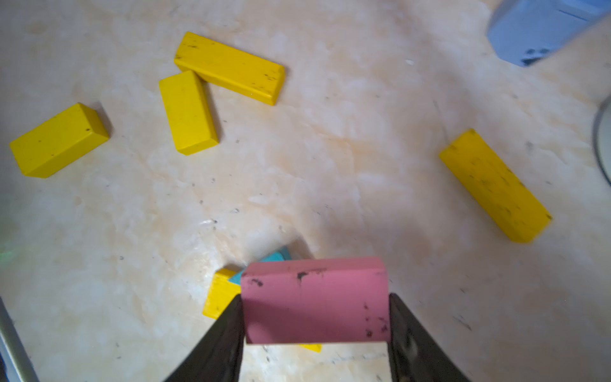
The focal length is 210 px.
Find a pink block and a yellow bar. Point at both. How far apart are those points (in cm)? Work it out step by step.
Pink block: pixel (310, 301), depth ≈ 8.7 cm
Yellow bar: pixel (226, 67), depth ≈ 18.3 cm
Offset in the image plane ≈ 15.7 cm
Depth offset = 18.3 - 8.7 = 9.6 cm
Distance = sqrt(offset in the image plane^2 + depth offset^2) = sqrt(15.7^2 + 9.6^2) = 18.4 cm
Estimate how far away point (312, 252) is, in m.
0.178
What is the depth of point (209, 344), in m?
0.070
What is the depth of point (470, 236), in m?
0.183
